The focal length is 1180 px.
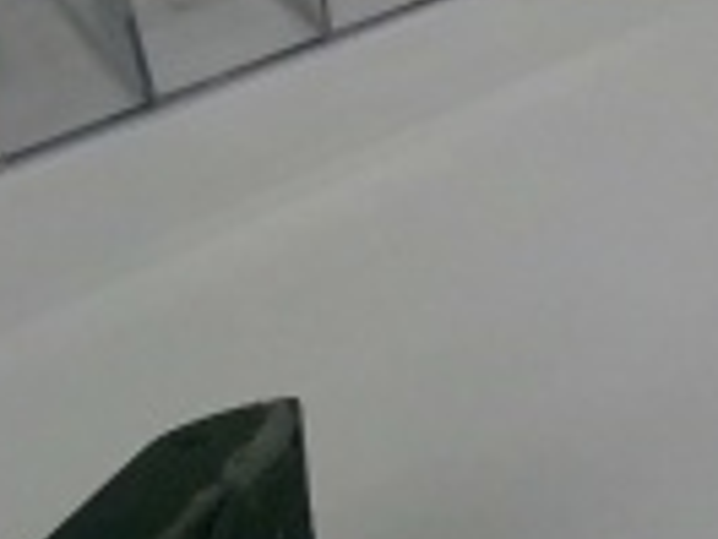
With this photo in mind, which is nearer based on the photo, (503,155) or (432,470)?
(432,470)

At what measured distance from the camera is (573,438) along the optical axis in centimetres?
20.7

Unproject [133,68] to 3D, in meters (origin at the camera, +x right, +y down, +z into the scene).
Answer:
(-0.043, -0.039, 0.258)

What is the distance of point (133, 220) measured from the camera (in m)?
0.248

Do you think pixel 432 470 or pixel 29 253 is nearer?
pixel 432 470

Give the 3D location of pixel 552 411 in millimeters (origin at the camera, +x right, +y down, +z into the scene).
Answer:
(35, 25, 211)

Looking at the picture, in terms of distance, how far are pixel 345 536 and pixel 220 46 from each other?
0.378ft

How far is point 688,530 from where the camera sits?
193mm

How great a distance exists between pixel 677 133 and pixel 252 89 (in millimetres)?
92

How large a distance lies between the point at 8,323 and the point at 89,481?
0.127 feet

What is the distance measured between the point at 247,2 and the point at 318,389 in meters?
0.088

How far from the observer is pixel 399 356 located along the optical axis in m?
0.222

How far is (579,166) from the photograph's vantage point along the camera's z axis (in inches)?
9.95

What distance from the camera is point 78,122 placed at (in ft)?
0.856

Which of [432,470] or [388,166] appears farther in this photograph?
[388,166]

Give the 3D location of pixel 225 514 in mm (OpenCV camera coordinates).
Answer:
(-8, 16, 80)

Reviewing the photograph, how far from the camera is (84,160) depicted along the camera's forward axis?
0.259 m

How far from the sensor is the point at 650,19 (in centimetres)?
28.5

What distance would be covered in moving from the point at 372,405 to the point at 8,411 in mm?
61

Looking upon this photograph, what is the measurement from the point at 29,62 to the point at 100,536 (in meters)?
0.184

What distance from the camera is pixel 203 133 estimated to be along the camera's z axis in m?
0.263
